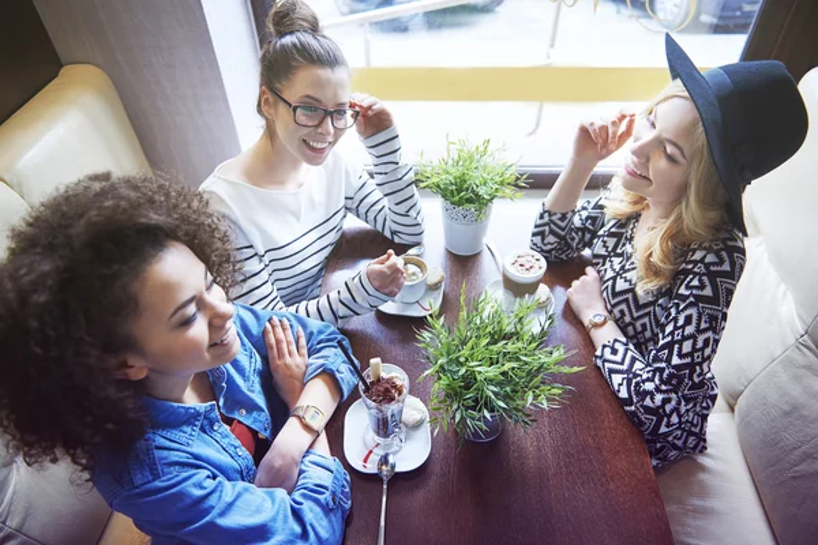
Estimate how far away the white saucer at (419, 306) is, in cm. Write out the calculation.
Edges: (378, 309), (445, 287)
Physical span ≈ 17.0 cm
Apparent span = √((445 − 378)² + (309 − 287)²) = 71 px
Focal length ≈ 500 px
Depth = focal length × physical span / apparent span = 500 × 17.0 / 71 = 119.7 cm
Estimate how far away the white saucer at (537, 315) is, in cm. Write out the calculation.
Edges: (495, 279), (553, 322)
Physical span ≈ 17.3 cm
Apparent span = √((553 − 495)² + (322 − 279)²) = 72 px
Depth = focal length × physical span / apparent span = 500 × 17.3 / 72 = 120.1 cm
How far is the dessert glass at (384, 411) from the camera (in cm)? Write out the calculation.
Edges: (389, 363), (381, 453)
Physical span ≈ 16.4 cm
Apparent span = √((389 − 381)² + (453 − 363)²) = 90 px
Depth = focal length × physical span / apparent span = 500 × 16.4 / 90 = 91.1 cm
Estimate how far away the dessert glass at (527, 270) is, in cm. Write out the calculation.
Edges: (524, 250), (524, 297)
Physical span ≈ 11.0 cm
Apparent span = 297 − 250 = 47 px
Depth = focal length × physical span / apparent span = 500 × 11.0 / 47 = 117.0 cm
